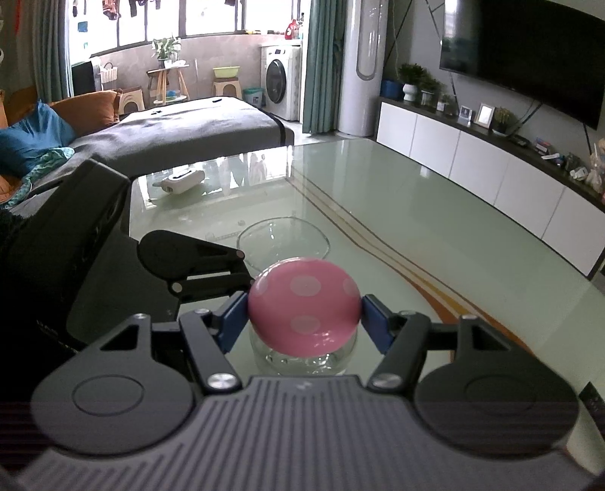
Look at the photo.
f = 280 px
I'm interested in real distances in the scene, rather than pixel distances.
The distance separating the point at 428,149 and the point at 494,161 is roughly 0.61 meters.
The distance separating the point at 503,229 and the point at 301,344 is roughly 0.56 meters.
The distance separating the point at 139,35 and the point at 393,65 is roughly 3.13 meters.
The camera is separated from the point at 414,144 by 2.15 meters.
